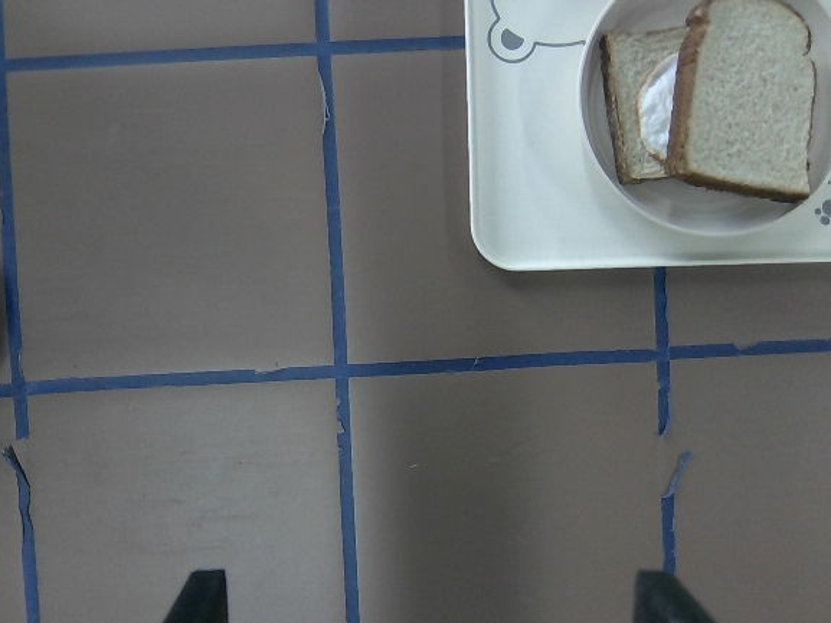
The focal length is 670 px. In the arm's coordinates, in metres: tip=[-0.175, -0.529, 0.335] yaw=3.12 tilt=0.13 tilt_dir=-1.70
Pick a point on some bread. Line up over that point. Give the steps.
Bread: at (746, 71)
Going straight down, the gripper lands at: (388, 432)
Offset right in the picture ≈ 0.243 m
Offset up in the picture ≈ 0.242 m
Picture right, in the arm's axes = (cos(yaw), sin(yaw)) = (cos(3.12), sin(3.12)) = (-1.000, 0.022)
Picture up, in the arm's axes = (-sin(yaw), cos(yaw)) = (-0.022, -1.000)
Move = offset right × picture right + offset up × picture up = 0.243 × (-1.000, 0.022) + 0.242 × (-0.022, -1.000) = (-0.248, -0.237) m
Target = tip + move = (-0.175, -0.529) + (-0.248, -0.237) = (-0.423, -0.766) m
Distance to move = √((-0.248)² + (-0.237)²) = 0.343 m
Already lined up (within 0.02 m)? 0.343 ≥ 0.02, so no
